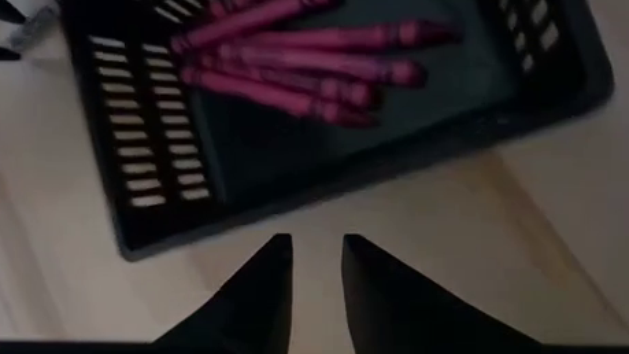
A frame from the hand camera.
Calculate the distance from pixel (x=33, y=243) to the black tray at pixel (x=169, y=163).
Somewhere around 15.1 cm.
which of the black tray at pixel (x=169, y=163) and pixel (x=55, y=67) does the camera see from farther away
Pixel (x=55, y=67), I'd say.
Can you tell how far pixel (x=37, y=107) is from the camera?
25.9 cm from the camera.
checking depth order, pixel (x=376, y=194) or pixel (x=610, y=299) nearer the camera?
Pixel (x=610, y=299), I think.
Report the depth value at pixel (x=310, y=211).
About 18.5 cm.
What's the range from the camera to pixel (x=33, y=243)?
It's 26.7 cm away.
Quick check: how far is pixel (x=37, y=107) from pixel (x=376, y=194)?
That's roughly 21.8 cm.
